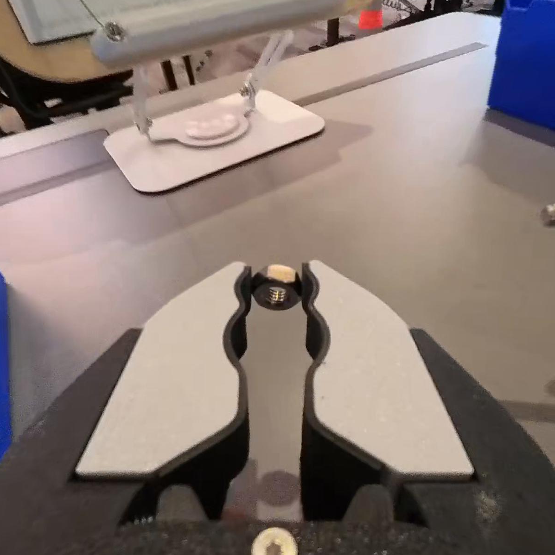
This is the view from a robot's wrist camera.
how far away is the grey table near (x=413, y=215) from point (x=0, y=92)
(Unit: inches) 73.4 in
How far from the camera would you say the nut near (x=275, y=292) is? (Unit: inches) 5.1 in
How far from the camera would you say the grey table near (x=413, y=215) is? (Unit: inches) 12.0 in
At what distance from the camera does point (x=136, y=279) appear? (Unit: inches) 11.1 in
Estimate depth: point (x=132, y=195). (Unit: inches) 14.5 in
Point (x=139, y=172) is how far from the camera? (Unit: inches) 15.4 in
